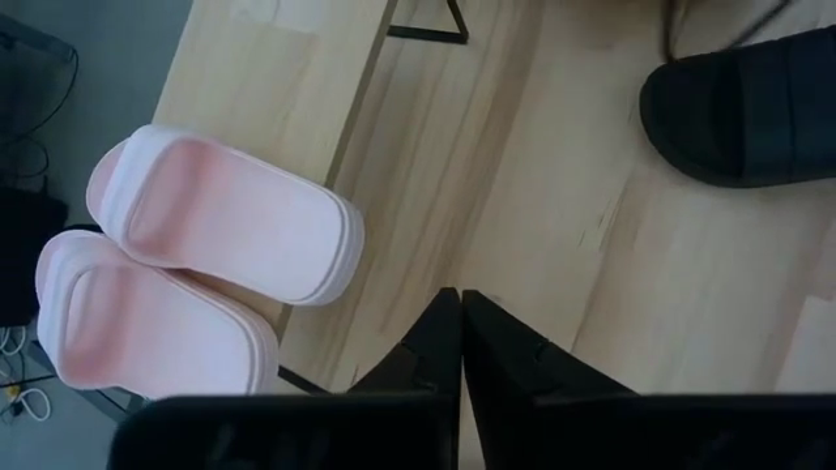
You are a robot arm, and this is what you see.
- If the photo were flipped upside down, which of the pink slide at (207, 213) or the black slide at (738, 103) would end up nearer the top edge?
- the pink slide
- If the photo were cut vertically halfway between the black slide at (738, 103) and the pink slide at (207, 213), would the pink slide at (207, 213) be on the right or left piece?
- left
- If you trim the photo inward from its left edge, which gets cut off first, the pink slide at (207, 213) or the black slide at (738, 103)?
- the pink slide
